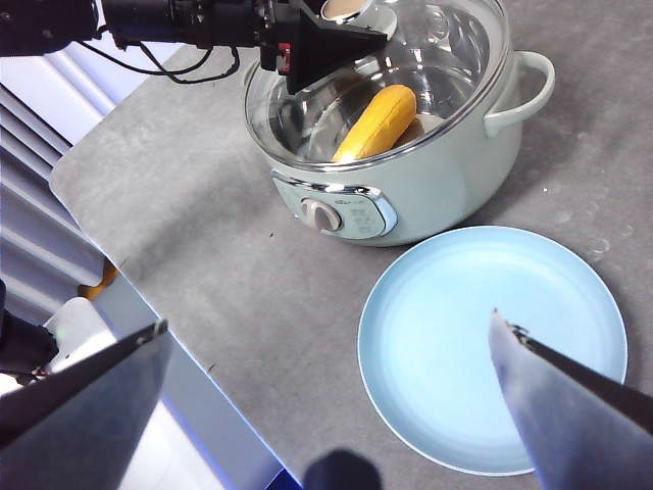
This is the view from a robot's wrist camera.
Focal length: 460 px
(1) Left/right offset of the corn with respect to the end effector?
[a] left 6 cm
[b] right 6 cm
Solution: [b] right 6 cm
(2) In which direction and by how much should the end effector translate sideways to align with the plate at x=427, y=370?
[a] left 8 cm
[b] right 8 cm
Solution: [b] right 8 cm
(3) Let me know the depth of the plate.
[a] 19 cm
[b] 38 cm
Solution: [b] 38 cm
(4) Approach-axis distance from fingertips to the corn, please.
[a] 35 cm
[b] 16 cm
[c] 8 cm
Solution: [a] 35 cm
